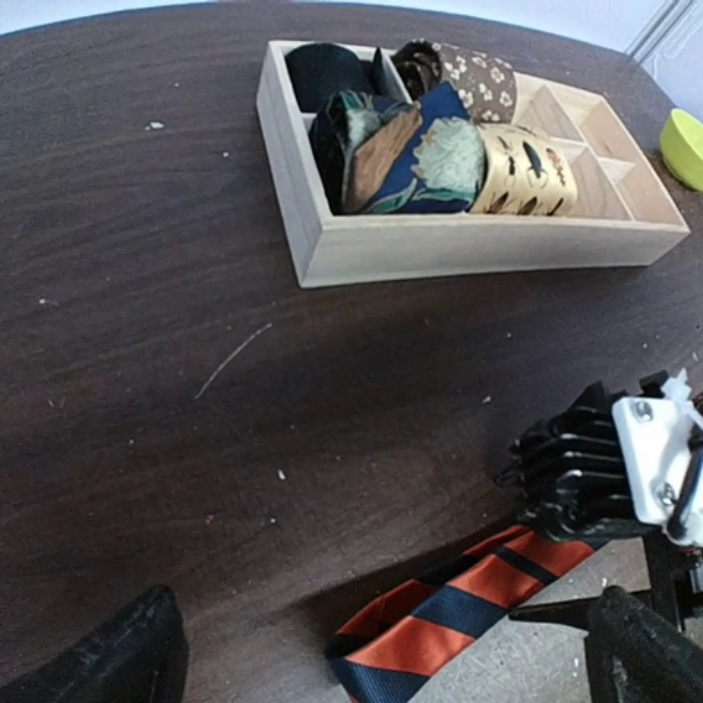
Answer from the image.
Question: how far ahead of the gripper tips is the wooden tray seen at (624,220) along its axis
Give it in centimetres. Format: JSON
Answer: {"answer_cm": 26.8}

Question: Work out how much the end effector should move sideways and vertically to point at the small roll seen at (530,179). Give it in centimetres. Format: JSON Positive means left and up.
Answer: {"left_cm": -7.8, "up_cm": 7.8}

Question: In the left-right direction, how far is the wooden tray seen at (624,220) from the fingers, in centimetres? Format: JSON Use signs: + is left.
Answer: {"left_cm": -17.0}

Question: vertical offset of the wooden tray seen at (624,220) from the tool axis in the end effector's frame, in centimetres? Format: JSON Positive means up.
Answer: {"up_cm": 5.3}

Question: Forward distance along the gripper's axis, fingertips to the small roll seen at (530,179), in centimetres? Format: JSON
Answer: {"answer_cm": 20.4}

